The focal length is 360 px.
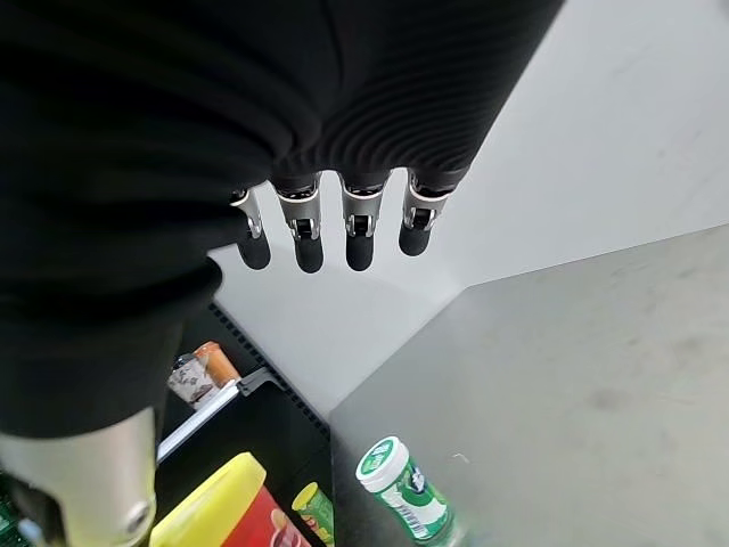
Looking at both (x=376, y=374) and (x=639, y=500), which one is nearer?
(x=639, y=500)

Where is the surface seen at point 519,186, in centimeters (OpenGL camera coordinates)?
(33.8, 20.4, -70.6)

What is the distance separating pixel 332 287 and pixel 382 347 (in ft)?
0.657

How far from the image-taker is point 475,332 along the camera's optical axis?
606 mm

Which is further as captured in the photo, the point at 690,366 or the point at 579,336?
the point at 579,336

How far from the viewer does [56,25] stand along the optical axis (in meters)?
0.043

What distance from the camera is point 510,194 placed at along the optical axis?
0.726 metres

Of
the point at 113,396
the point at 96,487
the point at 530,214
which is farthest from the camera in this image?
the point at 530,214

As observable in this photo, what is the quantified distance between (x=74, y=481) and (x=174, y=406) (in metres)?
0.668

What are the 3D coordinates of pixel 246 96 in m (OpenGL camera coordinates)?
(-0.014, 0.027, -0.050)

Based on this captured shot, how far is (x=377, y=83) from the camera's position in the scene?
5.9cm

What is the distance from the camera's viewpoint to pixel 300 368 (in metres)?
0.910

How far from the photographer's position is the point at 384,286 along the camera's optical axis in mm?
903

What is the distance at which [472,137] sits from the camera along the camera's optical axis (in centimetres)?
7.7

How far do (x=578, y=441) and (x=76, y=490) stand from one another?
35.3 cm

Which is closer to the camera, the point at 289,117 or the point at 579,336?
the point at 289,117

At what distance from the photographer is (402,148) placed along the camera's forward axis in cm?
7.9

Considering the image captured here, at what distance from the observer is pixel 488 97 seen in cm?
6.5

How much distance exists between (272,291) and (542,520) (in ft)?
2.357

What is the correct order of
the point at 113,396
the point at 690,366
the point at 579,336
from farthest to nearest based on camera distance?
1. the point at 579,336
2. the point at 690,366
3. the point at 113,396

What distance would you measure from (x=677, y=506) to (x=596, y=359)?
183 millimetres

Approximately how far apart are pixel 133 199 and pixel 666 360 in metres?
0.419

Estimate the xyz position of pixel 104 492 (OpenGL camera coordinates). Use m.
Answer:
(-0.064, -0.054, -0.095)
